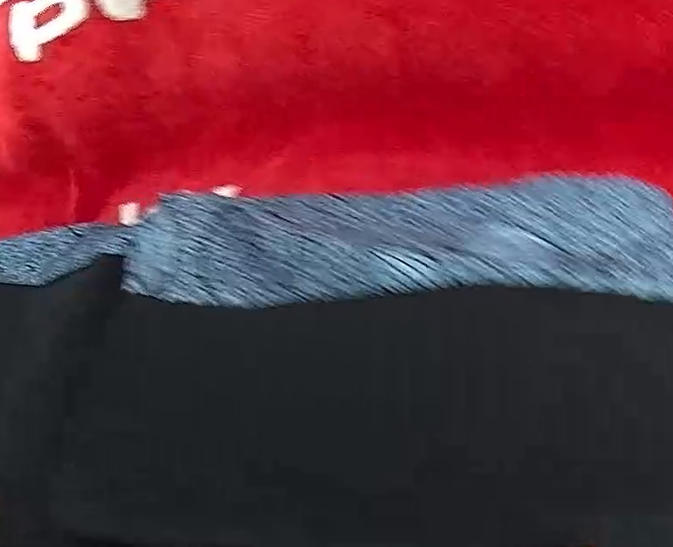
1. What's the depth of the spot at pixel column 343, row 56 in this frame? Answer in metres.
0.230 metres
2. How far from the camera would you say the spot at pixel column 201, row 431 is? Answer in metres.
0.164 metres
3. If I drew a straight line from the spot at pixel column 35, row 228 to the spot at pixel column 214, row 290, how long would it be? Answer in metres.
0.248 metres
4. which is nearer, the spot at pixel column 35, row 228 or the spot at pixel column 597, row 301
The spot at pixel column 597, row 301
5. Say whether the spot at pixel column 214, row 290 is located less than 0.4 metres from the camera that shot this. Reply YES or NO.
YES
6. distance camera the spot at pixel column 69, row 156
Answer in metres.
0.321 metres
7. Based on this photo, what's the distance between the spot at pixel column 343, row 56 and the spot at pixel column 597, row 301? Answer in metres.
0.151 metres
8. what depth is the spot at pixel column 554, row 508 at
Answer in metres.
0.127 metres
